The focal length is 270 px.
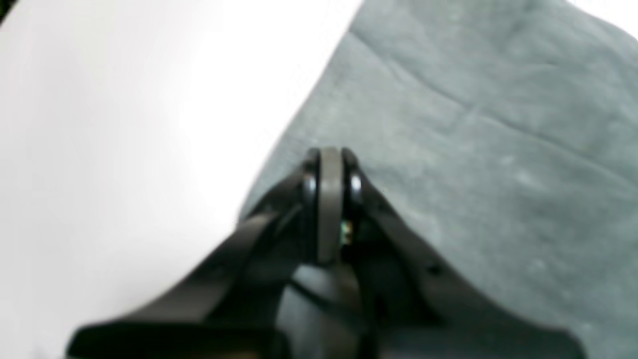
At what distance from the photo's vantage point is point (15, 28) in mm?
146

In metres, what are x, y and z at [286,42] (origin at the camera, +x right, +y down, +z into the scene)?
(-0.019, -0.071, 0.137)

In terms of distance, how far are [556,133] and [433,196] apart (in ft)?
0.210

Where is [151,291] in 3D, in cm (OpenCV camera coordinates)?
(-6.8, 4.3, 10.6)

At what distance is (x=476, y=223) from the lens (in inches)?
4.60

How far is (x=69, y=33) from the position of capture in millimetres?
144

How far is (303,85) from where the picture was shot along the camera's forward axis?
131 millimetres

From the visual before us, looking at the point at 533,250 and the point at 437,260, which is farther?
the point at 533,250

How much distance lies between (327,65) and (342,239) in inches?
3.35

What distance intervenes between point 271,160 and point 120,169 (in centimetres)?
6.7

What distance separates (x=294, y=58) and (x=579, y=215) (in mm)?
145

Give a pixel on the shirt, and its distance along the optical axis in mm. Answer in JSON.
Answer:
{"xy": [474, 150], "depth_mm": 123}

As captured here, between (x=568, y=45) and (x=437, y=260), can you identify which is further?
(x=568, y=45)

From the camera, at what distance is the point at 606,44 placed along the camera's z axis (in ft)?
0.422

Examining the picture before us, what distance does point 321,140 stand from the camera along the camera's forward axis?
0.412 ft

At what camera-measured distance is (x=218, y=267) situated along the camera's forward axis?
0.208ft

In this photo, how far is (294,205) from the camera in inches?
3.54

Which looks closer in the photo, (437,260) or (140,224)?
(437,260)
